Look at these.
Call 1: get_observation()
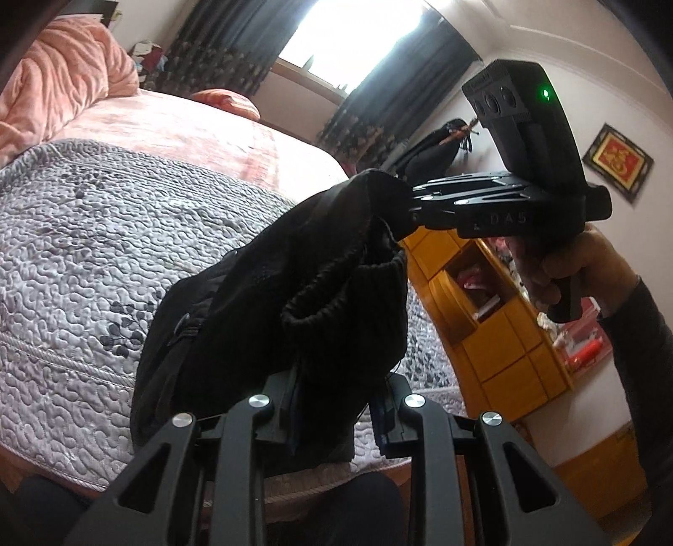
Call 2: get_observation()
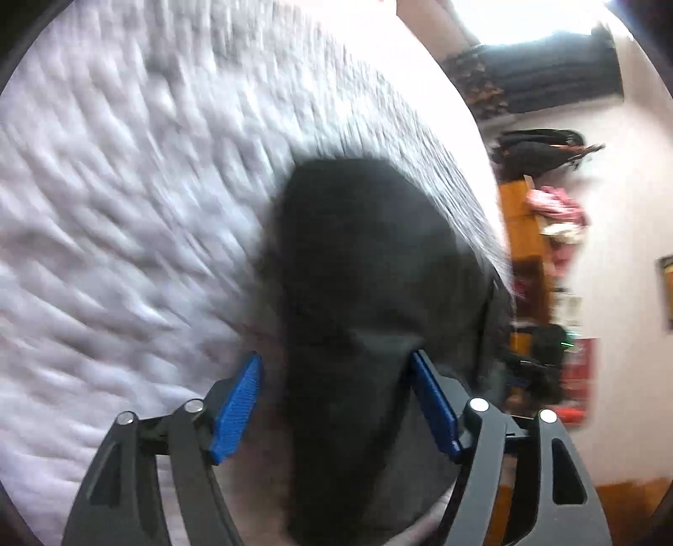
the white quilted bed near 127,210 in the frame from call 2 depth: 8 cm
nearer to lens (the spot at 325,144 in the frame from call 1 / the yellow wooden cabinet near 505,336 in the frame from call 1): The yellow wooden cabinet near 505,336 in the frame from call 1
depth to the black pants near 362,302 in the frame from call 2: 13 cm
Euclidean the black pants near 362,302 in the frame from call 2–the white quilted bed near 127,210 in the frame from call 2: 12 cm
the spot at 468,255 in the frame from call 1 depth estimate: 202 cm
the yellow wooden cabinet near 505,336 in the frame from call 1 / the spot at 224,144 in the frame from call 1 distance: 212 cm
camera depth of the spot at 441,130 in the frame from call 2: 43 cm
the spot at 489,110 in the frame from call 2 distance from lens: 231 cm
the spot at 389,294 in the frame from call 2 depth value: 13 cm
